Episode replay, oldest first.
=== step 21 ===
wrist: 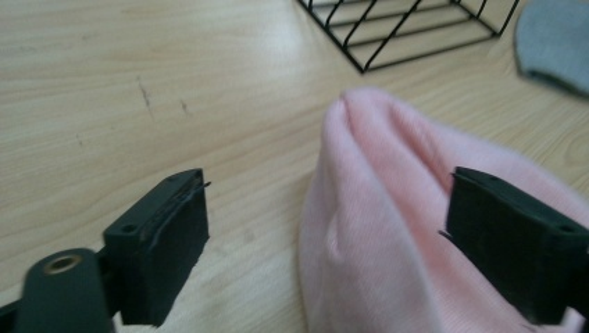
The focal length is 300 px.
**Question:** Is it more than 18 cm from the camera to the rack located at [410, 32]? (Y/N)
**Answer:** Y

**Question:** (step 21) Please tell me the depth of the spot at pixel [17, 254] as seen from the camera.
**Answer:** From the lens, the spot at pixel [17, 254] is about 13.9 cm away.

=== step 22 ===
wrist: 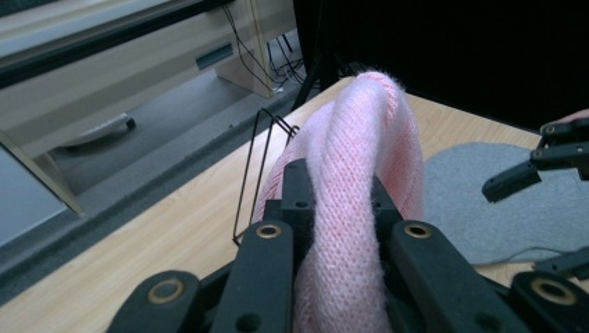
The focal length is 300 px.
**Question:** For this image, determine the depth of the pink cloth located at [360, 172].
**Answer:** The pink cloth located at [360, 172] has a depth from the camera of 8.2 cm.

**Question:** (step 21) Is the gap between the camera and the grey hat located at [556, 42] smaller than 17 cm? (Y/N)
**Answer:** N

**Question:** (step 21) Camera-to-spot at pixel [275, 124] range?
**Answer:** The spot at pixel [275, 124] has a depth from the camera of 20.7 cm.

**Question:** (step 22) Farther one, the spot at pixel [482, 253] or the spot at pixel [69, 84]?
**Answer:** Depth comparison of the spot at pixel [482, 253] and the spot at pixel [69, 84]: the farther is the spot at pixel [69, 84].

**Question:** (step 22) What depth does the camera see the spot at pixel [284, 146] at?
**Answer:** The depth of the spot at pixel [284, 146] is 57.8 cm.

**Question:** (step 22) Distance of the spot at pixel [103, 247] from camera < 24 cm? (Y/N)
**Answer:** N

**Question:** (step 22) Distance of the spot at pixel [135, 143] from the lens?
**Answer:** Relative to the camera, the spot at pixel [135, 143] sits at a depth of 165.2 cm.

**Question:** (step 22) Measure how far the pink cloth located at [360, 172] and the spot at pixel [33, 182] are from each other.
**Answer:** Measured point to point, the pink cloth located at [360, 172] and the spot at pixel [33, 182] are 147.3 cm apart.

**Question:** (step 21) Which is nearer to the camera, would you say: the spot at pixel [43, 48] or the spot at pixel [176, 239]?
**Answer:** The spot at pixel [43, 48] and the spot at pixel [176, 239] differ in depth, and the closer of them is the spot at pixel [176, 239].

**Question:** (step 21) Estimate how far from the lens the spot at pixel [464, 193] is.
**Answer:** Seen from the camera, the spot at pixel [464, 193] lies at a depth of 8.8 cm.

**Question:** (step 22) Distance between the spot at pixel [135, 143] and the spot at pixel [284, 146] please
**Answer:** The 3D distance between the spot at pixel [135, 143] and the spot at pixel [284, 146] comes to 137.8 cm.

